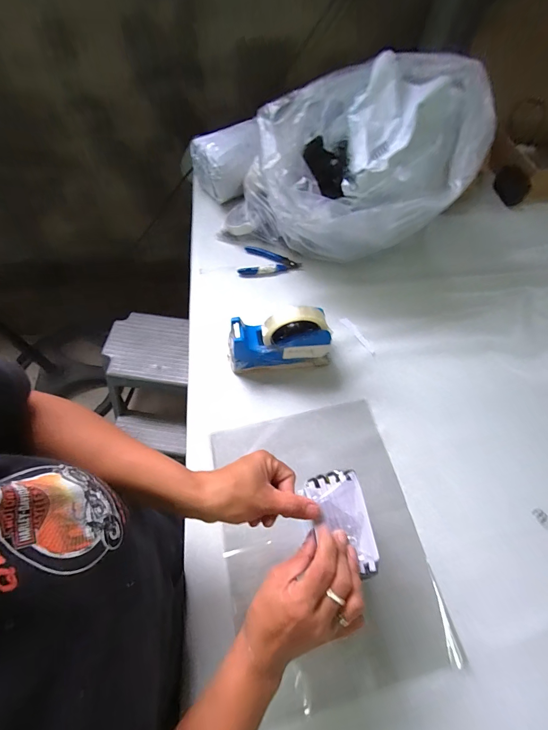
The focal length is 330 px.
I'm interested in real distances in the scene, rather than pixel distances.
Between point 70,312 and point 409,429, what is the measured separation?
61.48 inches

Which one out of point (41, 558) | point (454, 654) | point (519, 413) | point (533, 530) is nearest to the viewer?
point (41, 558)

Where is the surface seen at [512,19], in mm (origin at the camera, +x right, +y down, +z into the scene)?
(484, -702, 661)

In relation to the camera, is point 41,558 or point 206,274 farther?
point 206,274

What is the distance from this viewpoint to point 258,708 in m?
0.271

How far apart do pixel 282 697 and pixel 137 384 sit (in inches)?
32.54

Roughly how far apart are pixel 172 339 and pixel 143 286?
0.526 m

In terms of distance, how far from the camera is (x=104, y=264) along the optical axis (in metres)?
1.369

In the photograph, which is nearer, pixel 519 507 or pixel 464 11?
pixel 519 507

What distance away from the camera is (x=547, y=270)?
2.169 ft

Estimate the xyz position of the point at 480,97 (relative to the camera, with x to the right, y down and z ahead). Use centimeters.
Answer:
(29.3, -38.0, 46.2)

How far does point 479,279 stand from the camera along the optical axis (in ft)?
2.124

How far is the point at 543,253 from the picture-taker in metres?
0.681

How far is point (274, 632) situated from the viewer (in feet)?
0.891

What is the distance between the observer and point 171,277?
1.374 meters

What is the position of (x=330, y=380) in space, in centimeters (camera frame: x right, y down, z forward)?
(9.3, 2.6, 53.5)

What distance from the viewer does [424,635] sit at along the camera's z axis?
0.384 metres

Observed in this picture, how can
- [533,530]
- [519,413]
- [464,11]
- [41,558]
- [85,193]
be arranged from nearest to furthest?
[41,558] → [533,530] → [519,413] → [464,11] → [85,193]

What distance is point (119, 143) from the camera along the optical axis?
3.171 ft

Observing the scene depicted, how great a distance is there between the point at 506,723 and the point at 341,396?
40.2cm

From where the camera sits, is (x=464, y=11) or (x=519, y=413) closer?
(x=519, y=413)

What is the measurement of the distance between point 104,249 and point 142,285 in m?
0.196

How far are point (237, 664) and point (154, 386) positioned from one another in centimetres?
85.2
